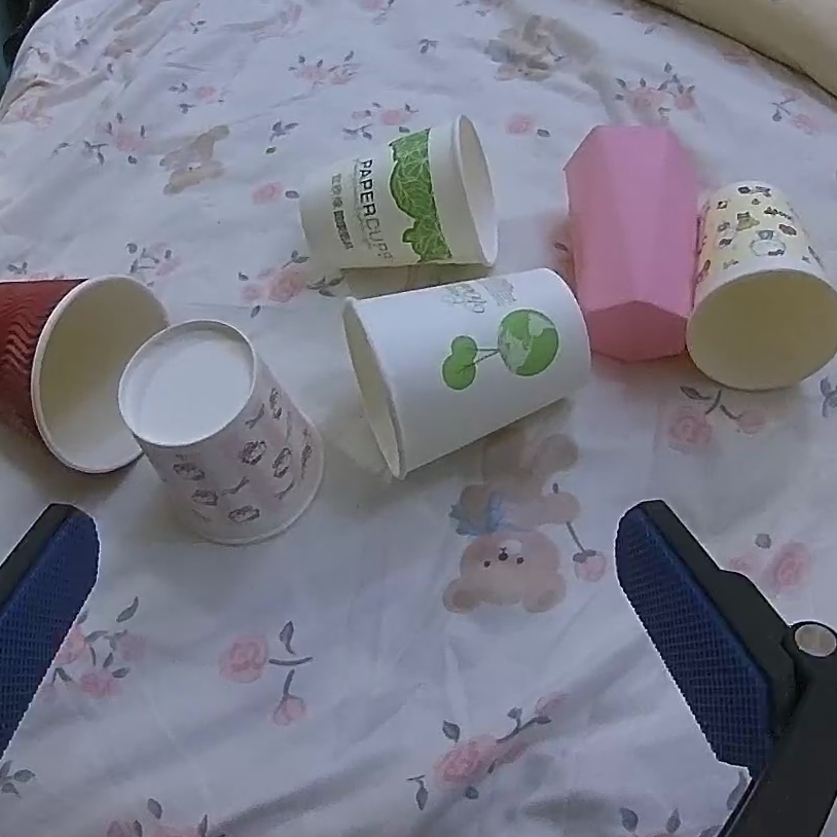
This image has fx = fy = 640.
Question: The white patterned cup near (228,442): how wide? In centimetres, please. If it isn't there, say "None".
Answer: 6

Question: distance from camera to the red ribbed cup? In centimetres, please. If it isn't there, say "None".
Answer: 24

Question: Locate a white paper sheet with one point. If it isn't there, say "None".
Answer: None

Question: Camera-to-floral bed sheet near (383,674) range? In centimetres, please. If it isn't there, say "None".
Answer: 20

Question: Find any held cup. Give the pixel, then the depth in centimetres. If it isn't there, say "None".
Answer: None

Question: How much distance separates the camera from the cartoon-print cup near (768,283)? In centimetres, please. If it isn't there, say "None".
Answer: 20

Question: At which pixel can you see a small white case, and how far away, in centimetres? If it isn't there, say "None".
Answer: None

